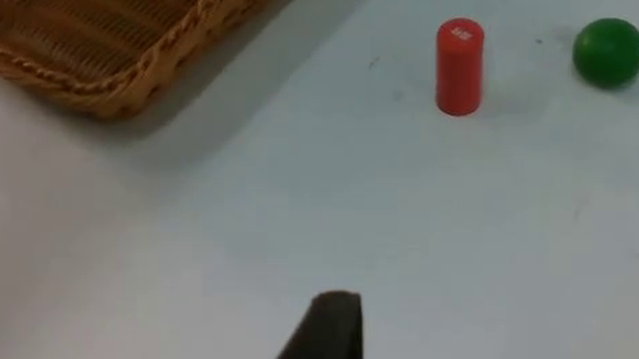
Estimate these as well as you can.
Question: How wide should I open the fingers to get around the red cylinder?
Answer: approx. 27 millimetres

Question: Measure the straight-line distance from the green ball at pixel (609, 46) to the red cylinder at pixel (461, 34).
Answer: approx. 95 millimetres

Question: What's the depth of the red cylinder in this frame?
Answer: approx. 483 millimetres

